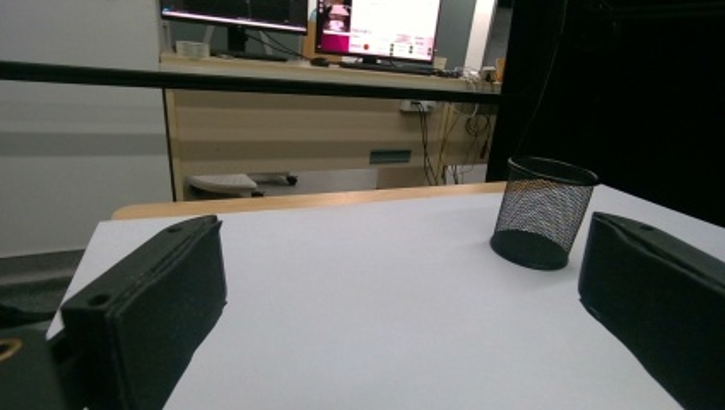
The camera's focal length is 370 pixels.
depth of the spot at pixel (16, 275) = 1243 mm
measured distance the spot at pixel (93, 106) to the spot at pixel (98, 147) = 130 mm
proximity winner the spot at pixel (93, 106) vs the spot at pixel (450, 390) = The spot at pixel (450, 390)
depth to the spot at pixel (103, 181) = 1242 mm
distance camera to the spot at pixel (98, 147) = 1200 mm
the spot at pixel (50, 134) observed depth = 1138 mm
depth to the spot at pixel (312, 175) = 2463 mm
line length the spot at pixel (50, 134) to the spot at pixel (450, 390) = 1408 mm
